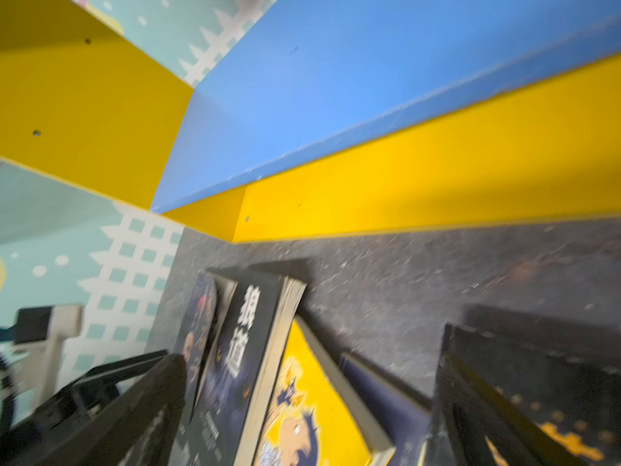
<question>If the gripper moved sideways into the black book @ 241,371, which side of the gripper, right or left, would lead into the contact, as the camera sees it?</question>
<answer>left</answer>
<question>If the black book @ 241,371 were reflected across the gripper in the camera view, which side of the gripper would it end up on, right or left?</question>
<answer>right</answer>
